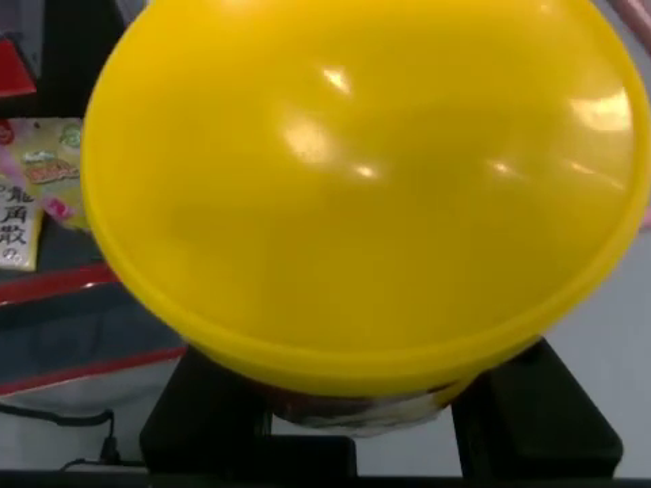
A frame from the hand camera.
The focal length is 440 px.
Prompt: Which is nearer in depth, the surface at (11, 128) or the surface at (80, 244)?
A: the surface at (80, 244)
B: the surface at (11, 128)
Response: B

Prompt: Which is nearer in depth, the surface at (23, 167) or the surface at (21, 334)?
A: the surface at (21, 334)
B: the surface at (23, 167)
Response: B

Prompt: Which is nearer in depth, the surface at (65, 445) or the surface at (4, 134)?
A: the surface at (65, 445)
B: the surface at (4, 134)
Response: B

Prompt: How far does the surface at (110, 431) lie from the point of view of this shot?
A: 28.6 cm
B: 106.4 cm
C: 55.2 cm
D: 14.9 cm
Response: B

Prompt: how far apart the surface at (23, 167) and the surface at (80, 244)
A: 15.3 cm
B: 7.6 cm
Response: A

